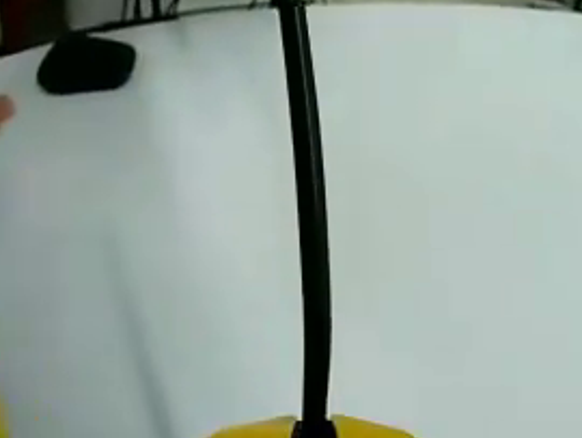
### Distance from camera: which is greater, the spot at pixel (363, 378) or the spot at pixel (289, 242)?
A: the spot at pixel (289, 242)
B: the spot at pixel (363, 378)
A

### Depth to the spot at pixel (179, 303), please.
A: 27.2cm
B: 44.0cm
A

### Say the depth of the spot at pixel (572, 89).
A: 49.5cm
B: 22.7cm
A

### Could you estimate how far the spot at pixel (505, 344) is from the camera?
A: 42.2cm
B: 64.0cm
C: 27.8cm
C

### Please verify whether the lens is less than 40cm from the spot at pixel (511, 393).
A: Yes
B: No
A

